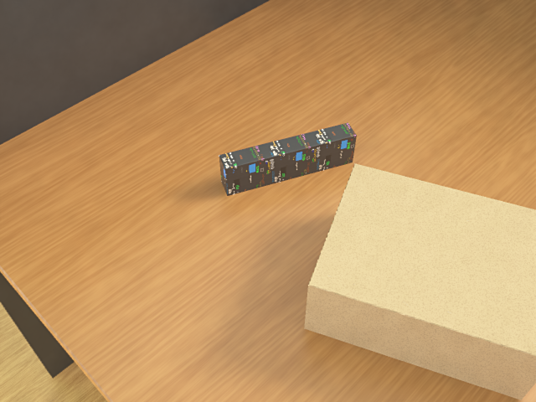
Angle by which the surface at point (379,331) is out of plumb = 0°
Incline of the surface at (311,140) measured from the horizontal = 0°
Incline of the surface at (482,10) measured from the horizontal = 0°
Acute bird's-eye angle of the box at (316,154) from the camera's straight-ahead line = 70°
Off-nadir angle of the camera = 40°
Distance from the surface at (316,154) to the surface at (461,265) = 25.4cm
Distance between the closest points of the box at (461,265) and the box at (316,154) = 7.7cm
